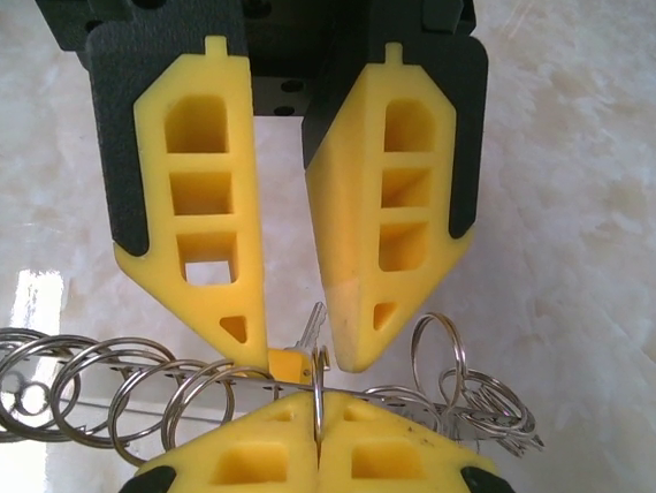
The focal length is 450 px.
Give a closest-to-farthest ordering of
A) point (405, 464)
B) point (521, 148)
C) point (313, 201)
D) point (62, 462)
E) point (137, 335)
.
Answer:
point (405, 464) < point (313, 201) < point (62, 462) < point (137, 335) < point (521, 148)

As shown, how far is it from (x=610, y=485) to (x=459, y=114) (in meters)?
0.268

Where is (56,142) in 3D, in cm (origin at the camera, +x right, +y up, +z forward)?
(-18.3, 7.0, 29.8)

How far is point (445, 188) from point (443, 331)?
20.9 centimetres

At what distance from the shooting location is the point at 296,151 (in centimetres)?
33.2

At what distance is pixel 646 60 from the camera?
478 mm

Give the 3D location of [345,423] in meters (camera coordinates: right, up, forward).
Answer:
(0.003, -0.030, 0.076)

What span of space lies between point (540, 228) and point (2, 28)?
43.6 cm

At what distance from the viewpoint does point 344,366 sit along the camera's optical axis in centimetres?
10.2

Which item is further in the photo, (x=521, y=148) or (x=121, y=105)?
(x=521, y=148)

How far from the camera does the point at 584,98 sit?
1.402 feet

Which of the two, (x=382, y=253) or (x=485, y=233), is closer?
(x=382, y=253)

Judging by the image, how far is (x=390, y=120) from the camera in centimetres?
9.2

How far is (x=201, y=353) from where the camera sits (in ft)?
0.819

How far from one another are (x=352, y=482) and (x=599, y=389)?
0.284 meters

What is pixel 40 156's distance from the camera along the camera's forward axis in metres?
0.291

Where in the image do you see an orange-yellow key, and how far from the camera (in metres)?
(287, 365), 0.245 metres

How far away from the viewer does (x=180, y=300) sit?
81 mm
